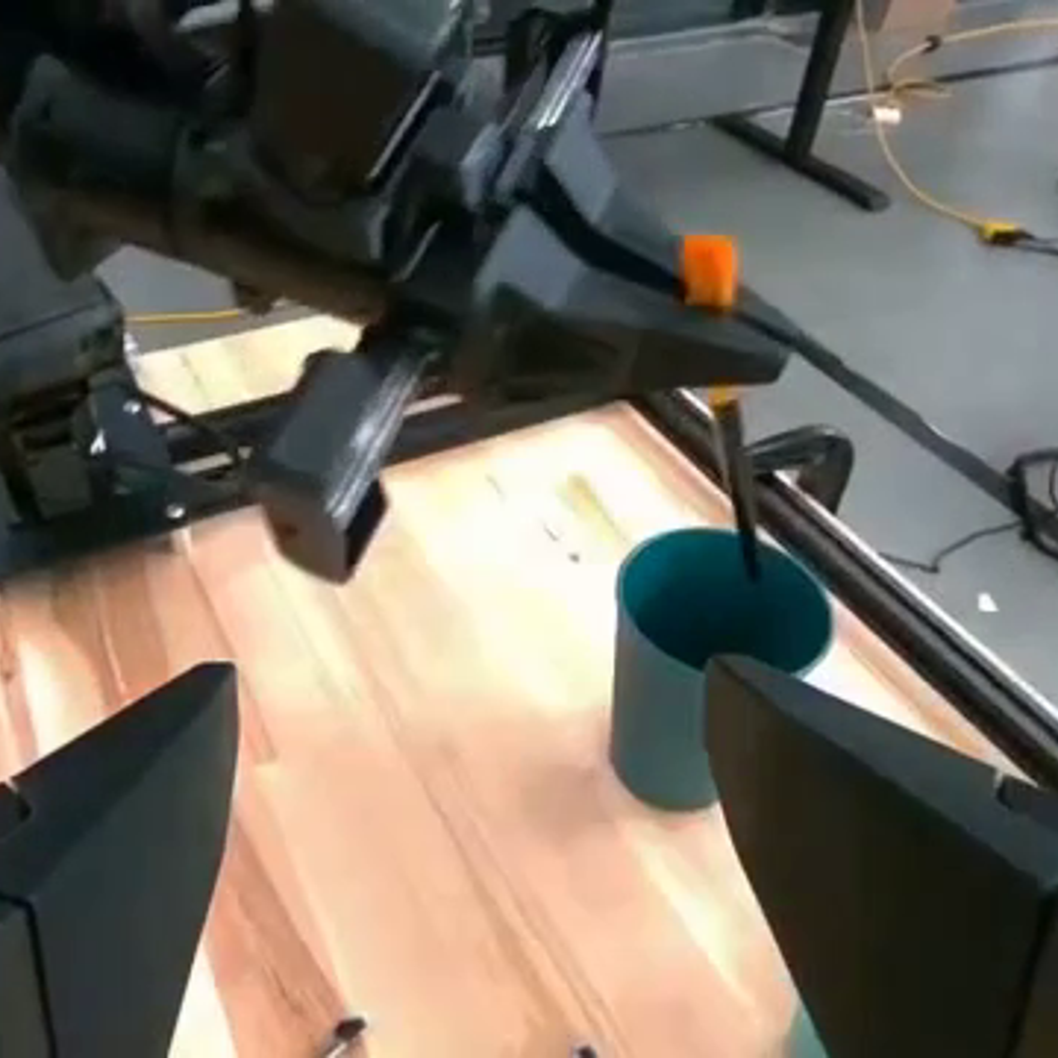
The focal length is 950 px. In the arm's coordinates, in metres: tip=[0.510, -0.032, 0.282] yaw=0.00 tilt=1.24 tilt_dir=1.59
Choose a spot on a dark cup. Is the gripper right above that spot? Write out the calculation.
Dark cup: pixel (703, 612)
Going straight down, the gripper lands: below the picture
Error right in the picture ≈ 0.107 m
Error up in the picture ≈ 0.217 m
Picture right, in the arm's axes = (cos(yaw), sin(yaw)) = (cos(0.00), sin(0.00)) = (1.000, 0.000)
Picture up, in the arm's axes = (-sin(yaw), cos(yaw)) = (0.000, 1.000)
Move = error right * picture right + error up * picture up = 0.107 * (1.000, 0.000) + 0.217 * (0.000, 1.000) = (0.107, 0.217) m
Target = tip + move = (0.510, -0.032) + (0.107, 0.217) = (0.617, 0.185) m
Length of the move = sqrt(0.107^2 + 0.217^2) = 0.242 m
Lined up (within 0.02 m)? 0.242 >= 0.02, so no
